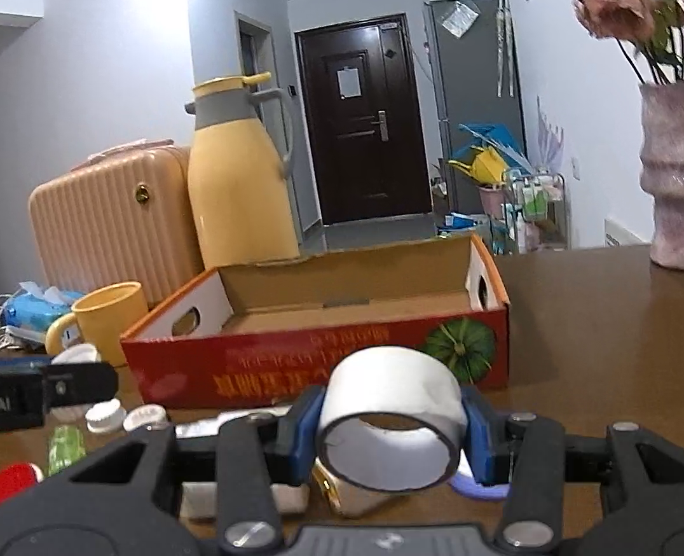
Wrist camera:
In camera coordinates, the surface at (537, 158) has a depth of 2.49 meters.
The surface at (167, 393) has a depth from the camera of 0.40 meters.
The surface at (235, 31) lies at roughly 3.34 meters from the camera.
The segment joining the surface at (167, 393) and the surface at (537, 158) has a length of 2.57 meters.
Comparing the surface at (609, 385) with the surface at (459, 436), the object at greater depth is the surface at (609, 385).
In this image, the depth of the surface at (5, 252) is roughly 3.47 meters.
